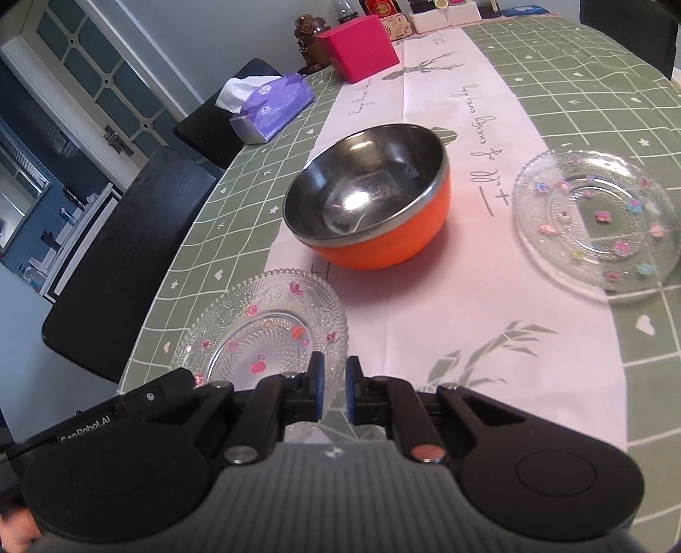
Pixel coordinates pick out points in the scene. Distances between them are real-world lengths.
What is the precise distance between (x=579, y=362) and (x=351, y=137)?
24.1cm

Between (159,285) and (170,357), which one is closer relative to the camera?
(170,357)

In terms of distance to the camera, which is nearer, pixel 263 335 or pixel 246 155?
pixel 263 335

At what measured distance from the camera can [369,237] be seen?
0.602 feet

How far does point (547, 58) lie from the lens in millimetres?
322

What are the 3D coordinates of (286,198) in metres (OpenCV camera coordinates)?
(-0.039, -0.069, 0.243)

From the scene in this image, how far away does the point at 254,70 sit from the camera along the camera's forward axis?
2.314 ft

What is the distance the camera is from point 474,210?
0.780 feet

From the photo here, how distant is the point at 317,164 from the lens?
25.8 centimetres

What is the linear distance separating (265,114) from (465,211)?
1.461ft

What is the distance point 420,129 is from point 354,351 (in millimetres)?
171

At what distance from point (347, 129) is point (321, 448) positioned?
0.450 metres

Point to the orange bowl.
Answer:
(370, 200)

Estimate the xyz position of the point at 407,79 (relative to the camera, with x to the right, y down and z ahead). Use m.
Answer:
(0.123, -0.355, 0.452)

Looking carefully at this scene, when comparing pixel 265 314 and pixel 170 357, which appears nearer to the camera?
pixel 265 314

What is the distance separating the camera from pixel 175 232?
0.486 meters

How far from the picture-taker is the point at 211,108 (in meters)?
0.595

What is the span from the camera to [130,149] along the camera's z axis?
1.466 metres

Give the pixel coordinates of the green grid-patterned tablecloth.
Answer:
(596, 85)
